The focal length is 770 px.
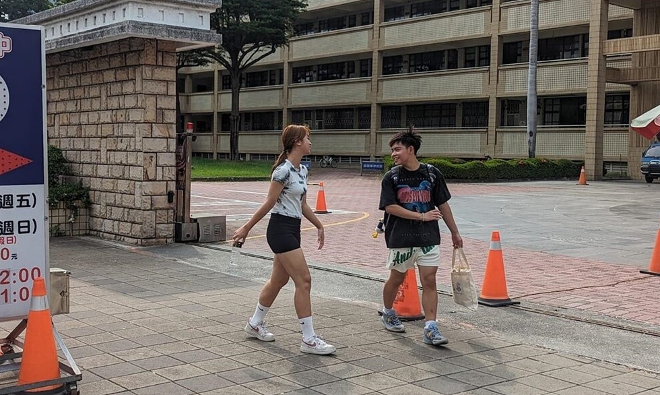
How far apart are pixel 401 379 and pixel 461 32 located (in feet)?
123

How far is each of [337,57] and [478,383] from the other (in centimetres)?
4519

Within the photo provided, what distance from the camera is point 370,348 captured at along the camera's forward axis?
6374 mm

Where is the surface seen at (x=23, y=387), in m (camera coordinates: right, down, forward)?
(-1.93, 1.20, 4.79)

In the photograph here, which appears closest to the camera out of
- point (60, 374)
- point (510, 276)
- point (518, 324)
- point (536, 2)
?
point (60, 374)

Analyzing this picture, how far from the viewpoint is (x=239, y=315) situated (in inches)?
292

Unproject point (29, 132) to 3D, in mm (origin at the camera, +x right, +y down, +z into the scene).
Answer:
(-2055, -445, 5192)

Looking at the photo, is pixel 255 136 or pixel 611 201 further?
pixel 255 136

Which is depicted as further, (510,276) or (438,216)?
(510,276)

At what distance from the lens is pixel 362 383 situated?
5.46m

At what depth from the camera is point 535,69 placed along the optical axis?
34879 millimetres

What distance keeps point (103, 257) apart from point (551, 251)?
696cm

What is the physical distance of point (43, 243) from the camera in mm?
5347

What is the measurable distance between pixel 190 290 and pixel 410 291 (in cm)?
258

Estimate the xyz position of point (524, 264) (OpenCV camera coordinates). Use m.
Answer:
(2.80, 0.97, 11.15)

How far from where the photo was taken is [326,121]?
5092 cm

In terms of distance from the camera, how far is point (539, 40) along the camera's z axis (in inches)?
1558

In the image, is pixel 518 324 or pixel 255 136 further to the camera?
pixel 255 136

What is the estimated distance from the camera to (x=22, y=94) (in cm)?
514

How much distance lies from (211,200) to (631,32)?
2566 centimetres

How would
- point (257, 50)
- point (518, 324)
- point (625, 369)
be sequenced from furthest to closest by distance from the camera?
point (257, 50) → point (518, 324) → point (625, 369)

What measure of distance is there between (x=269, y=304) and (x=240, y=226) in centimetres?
833

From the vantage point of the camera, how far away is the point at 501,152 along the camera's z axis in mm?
40321
